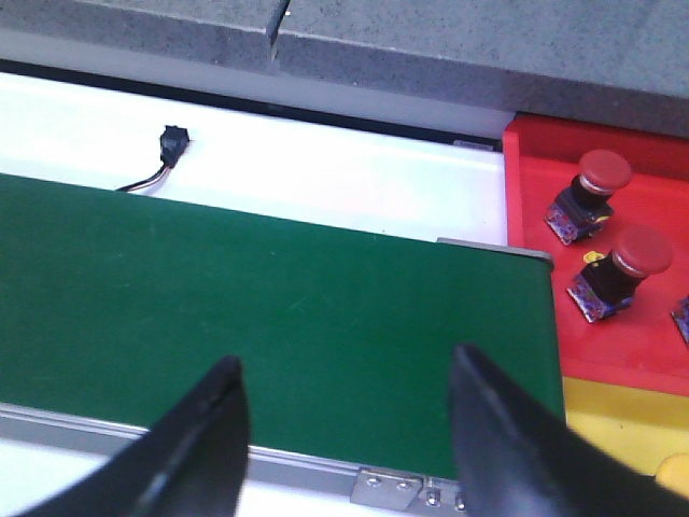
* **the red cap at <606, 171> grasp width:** 3.3cm
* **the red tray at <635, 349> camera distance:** 39.1cm
